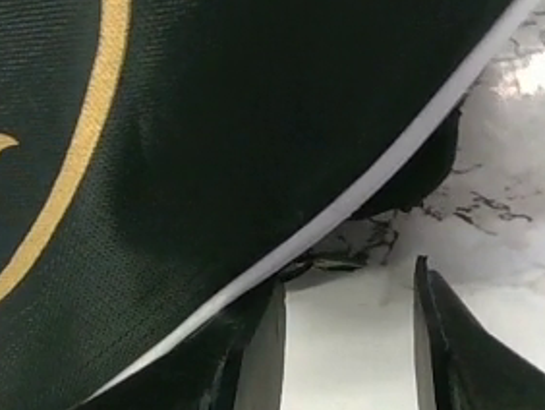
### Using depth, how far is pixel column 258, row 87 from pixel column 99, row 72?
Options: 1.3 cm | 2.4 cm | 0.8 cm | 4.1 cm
2.4 cm

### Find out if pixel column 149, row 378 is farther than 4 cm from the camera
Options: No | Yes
Yes

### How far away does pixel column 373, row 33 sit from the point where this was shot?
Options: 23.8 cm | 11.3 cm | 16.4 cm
11.3 cm

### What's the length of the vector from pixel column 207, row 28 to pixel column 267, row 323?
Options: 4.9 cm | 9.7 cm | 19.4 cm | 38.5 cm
4.9 cm

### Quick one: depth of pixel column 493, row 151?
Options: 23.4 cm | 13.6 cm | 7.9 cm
13.6 cm

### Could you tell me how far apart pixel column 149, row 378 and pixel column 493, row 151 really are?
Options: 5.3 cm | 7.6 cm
7.6 cm

